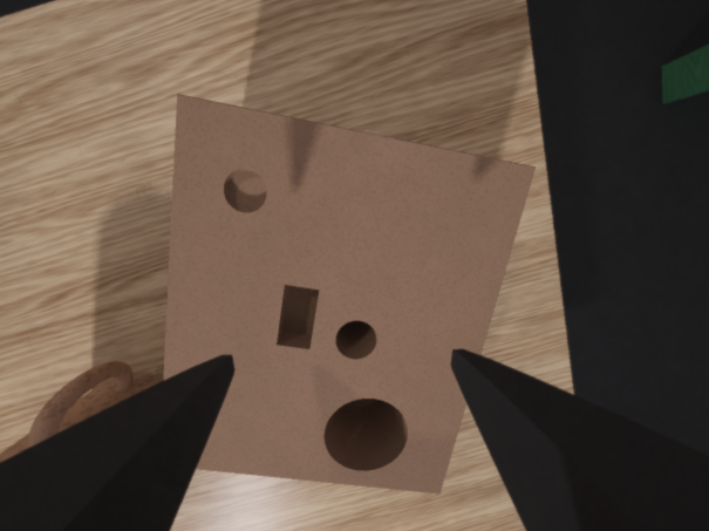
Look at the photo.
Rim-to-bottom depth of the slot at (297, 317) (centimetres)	1.7
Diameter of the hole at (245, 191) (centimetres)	1.9
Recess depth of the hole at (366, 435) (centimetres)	5.3
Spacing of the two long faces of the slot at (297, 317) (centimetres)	1.6
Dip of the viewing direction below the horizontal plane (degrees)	80
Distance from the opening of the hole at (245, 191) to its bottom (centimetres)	0.5
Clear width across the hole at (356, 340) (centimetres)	2.1
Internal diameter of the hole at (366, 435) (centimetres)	4.5
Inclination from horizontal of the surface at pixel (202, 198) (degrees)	0
